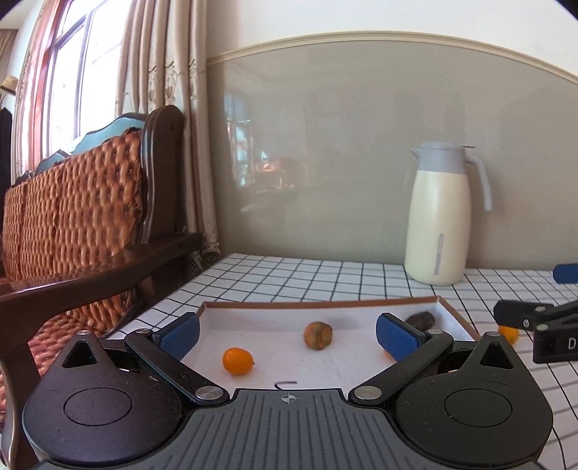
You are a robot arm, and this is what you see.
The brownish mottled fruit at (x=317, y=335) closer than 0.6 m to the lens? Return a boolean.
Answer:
True
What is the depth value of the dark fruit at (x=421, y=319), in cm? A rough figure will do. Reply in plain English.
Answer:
Measured from the camera, the dark fruit at (x=421, y=319) is 32 cm away.
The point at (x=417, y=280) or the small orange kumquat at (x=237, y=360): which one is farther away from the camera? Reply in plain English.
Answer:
Ranking the point at (x=417, y=280) and the small orange kumquat at (x=237, y=360) by depth, the farther comes out as the point at (x=417, y=280).
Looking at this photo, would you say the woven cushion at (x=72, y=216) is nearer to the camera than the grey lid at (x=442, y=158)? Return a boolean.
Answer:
False
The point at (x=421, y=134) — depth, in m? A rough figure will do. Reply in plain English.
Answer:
The camera is separated from the point at (x=421, y=134) by 0.53 m.
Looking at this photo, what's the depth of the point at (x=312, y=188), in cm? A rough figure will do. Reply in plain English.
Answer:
In this image, the depth of the point at (x=312, y=188) is roughly 64 cm.
